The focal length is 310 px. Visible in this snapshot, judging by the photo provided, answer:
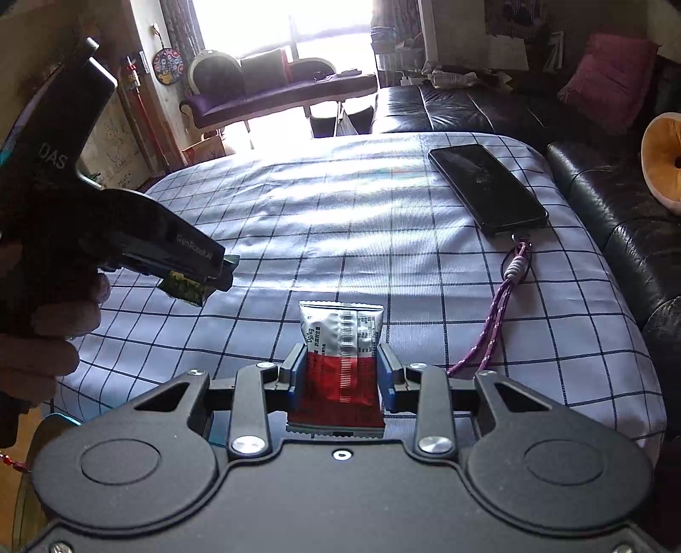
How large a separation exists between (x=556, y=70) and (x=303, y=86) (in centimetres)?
193.6

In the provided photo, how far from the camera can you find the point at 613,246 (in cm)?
60.6

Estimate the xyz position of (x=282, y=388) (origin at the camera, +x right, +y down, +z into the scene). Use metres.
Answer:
(-0.019, 0.035, 0.094)

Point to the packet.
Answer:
(185,289)

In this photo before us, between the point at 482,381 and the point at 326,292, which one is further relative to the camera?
the point at 326,292

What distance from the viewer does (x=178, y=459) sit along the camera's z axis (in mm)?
47

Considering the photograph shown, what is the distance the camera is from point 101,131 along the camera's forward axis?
182.6 centimetres

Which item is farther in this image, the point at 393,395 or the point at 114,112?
the point at 114,112

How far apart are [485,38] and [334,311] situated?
228.4cm

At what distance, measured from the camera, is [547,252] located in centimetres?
24.3

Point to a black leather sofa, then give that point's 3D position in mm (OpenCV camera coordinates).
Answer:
[596,179], at (781, -303, 717)

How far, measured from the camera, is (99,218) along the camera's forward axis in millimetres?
109

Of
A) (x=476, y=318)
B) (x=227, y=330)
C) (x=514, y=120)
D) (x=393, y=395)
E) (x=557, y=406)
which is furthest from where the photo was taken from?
(x=514, y=120)

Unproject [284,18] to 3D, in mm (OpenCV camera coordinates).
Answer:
(-558, -2409, 2188)

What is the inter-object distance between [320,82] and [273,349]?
8.362 ft

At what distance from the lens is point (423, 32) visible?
162.3 cm

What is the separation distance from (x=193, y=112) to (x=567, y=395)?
115.80 inches

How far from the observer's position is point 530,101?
125.5 cm

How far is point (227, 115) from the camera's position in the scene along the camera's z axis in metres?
2.294
